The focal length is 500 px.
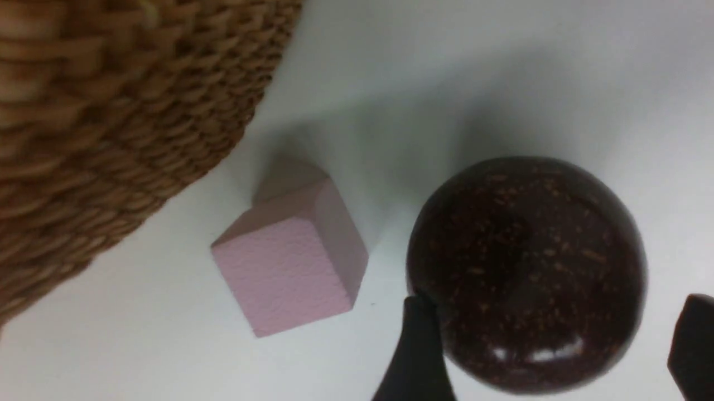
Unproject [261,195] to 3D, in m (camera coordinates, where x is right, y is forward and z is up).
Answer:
(-0.037, 0.187, 0.004)

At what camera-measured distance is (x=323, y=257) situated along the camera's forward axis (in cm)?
14.4

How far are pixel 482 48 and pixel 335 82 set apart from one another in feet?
0.162

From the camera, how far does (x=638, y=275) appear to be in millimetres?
116

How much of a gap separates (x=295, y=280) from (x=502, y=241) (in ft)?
0.204

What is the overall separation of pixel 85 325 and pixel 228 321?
66mm

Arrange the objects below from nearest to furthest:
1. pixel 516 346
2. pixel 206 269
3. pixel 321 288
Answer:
pixel 516 346
pixel 321 288
pixel 206 269

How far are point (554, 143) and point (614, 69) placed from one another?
0.028 metres

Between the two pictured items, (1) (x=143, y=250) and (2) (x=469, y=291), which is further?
(1) (x=143, y=250)

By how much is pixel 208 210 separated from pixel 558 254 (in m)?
0.130

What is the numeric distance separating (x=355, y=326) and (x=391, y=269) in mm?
29

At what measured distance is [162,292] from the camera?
0.680 ft

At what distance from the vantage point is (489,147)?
170mm

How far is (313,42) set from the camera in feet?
0.552

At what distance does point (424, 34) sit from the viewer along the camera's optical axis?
16.3 cm

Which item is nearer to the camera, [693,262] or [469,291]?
[469,291]

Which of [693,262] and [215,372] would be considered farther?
[215,372]

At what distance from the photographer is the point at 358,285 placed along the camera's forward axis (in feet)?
0.529

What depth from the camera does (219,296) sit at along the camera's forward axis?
20.4cm

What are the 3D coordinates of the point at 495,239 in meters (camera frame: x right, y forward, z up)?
(0.031, 0.116, -0.007)

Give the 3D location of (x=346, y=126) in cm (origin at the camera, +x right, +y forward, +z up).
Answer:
(-0.5, 17.5, 2.8)

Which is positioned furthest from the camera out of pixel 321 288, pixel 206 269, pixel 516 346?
pixel 206 269

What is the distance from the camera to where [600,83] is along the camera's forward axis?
0.525 feet
